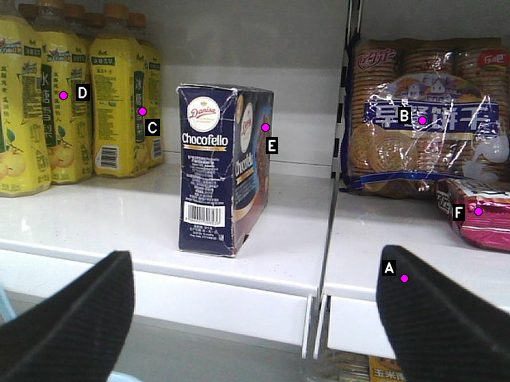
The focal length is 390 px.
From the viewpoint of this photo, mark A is 103 millimetres away.
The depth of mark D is 446 millimetres.
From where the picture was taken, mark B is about 442 millimetres away.
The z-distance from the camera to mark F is 300 millimetres.
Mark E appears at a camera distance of 363 millimetres.
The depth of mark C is 527 millimetres.
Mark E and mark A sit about 273 millimetres from each other.
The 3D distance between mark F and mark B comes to 169 millimetres.
